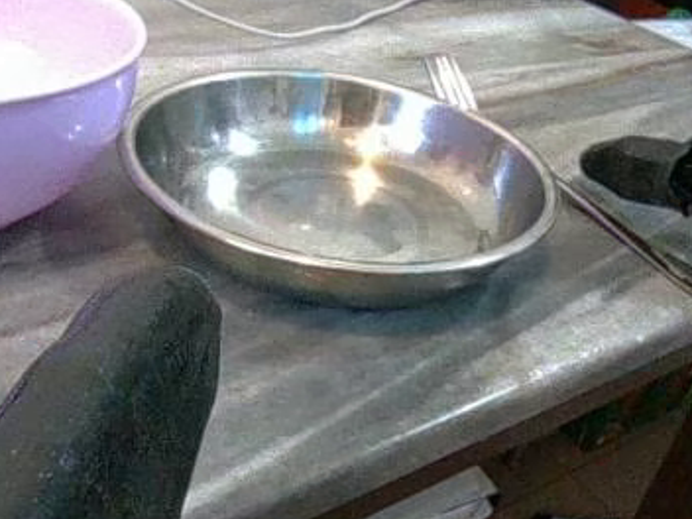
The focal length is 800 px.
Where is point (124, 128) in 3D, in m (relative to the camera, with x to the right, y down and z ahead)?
(-0.074, -0.044, 0.280)

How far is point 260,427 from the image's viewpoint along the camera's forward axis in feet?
0.72

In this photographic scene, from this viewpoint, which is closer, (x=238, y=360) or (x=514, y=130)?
(x=238, y=360)

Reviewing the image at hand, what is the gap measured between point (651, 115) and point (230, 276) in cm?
32.5

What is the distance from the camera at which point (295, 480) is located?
0.681ft

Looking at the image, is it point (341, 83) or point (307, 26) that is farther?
point (307, 26)

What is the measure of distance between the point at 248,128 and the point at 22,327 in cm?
13.0

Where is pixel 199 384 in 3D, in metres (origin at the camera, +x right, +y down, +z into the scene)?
(-0.017, 0.015, 0.096)

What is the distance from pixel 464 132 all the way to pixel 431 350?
126 millimetres

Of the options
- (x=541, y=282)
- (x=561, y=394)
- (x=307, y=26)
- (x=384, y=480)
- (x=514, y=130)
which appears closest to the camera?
(x=384, y=480)

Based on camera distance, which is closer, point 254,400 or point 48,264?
point 254,400

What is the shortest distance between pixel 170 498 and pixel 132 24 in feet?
0.79

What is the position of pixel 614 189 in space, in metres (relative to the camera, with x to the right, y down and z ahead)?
(0.124, -0.032, 0.360)

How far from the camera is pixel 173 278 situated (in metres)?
0.10

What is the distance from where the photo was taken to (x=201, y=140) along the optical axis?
1.036 feet

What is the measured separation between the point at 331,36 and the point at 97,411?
0.47 metres

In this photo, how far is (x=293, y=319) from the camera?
261 millimetres

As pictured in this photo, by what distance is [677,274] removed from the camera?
314 millimetres

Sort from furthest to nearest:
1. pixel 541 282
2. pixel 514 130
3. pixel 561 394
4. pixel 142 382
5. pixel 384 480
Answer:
pixel 514 130 → pixel 541 282 → pixel 561 394 → pixel 384 480 → pixel 142 382

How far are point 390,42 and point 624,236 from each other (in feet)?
0.81

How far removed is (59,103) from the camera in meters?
0.23

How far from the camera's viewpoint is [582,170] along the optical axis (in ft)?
1.24

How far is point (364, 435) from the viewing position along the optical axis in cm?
22.3
